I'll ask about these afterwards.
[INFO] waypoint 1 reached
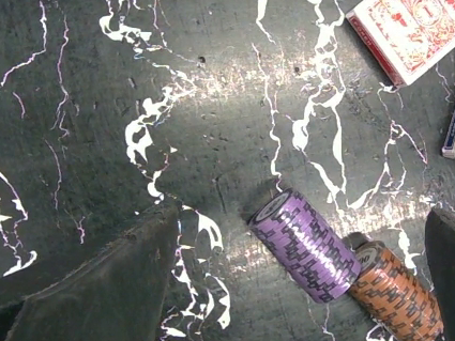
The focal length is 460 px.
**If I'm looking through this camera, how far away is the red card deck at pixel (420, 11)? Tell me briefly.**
About 30.1 cm from the camera.

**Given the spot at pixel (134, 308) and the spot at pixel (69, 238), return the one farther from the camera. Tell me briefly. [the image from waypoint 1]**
Looks like the spot at pixel (69, 238).

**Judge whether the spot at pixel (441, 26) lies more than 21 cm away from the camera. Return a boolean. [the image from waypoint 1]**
True

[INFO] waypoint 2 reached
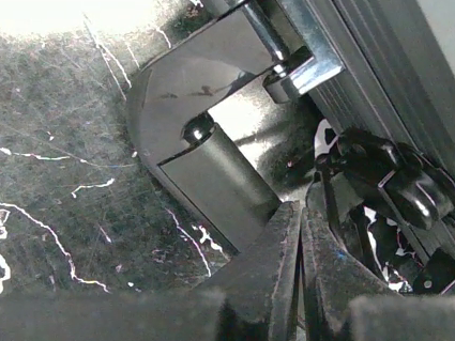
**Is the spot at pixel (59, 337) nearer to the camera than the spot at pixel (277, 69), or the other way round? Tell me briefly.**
The closer one is the spot at pixel (59, 337).

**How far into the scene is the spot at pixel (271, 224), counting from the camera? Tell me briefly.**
12.3 cm or so.

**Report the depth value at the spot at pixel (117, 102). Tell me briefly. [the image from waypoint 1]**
Around 30.6 cm.

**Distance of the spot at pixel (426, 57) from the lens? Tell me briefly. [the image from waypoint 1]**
The depth is 30.3 cm.

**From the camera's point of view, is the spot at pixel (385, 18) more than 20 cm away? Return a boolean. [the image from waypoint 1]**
True

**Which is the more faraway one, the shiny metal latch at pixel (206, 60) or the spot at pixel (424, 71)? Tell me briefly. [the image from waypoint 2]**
It's the shiny metal latch at pixel (206, 60).

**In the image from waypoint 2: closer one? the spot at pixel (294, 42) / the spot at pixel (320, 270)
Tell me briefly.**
The spot at pixel (320, 270) is in front.

